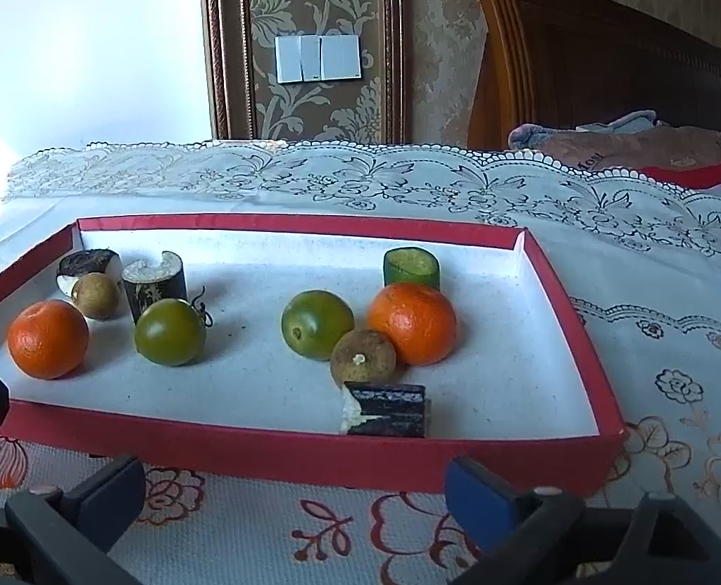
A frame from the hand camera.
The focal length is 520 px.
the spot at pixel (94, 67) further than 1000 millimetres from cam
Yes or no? no
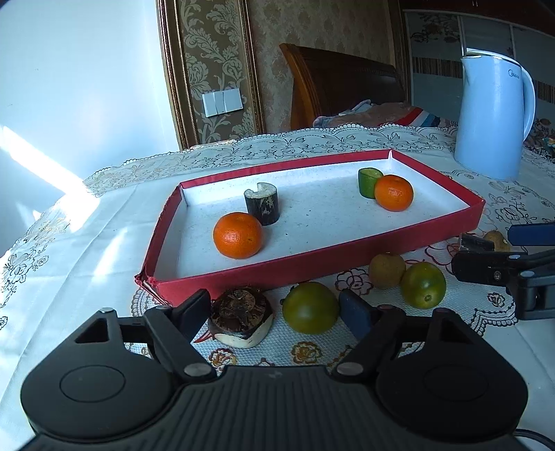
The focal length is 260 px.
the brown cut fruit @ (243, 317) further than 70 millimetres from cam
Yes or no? yes
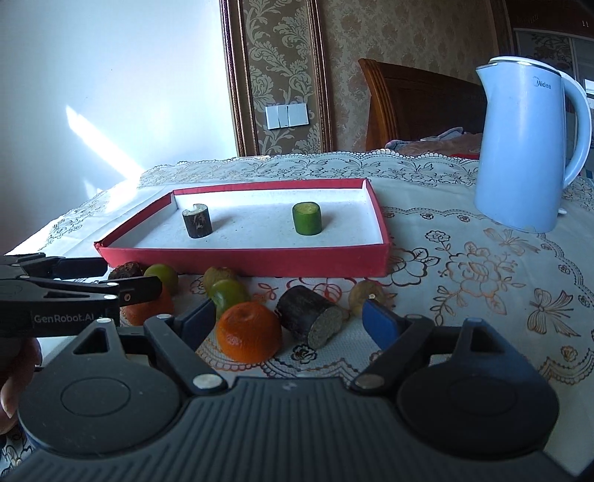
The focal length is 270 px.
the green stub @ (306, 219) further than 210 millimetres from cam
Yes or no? yes
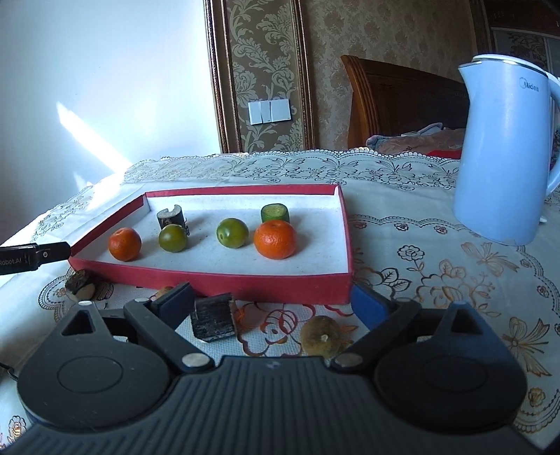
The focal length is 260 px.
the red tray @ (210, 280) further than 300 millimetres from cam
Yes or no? no
